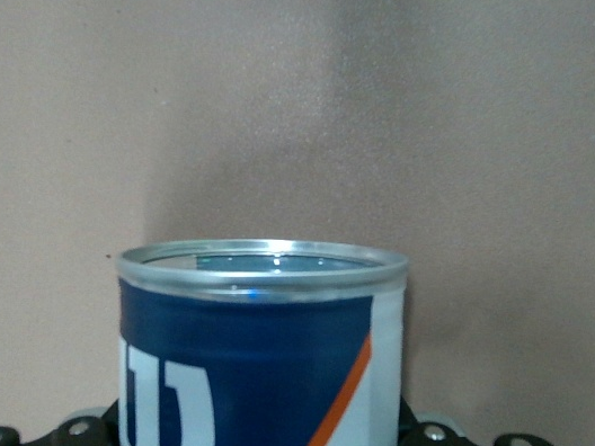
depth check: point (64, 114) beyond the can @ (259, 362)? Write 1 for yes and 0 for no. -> 1
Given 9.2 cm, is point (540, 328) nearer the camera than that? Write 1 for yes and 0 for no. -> 0
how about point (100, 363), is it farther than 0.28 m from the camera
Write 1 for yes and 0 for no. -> 0
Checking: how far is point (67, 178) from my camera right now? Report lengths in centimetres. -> Approximately 16.8 cm
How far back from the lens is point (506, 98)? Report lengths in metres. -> Approximately 0.142 m
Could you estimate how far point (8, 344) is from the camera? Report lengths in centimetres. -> Approximately 17.5 cm
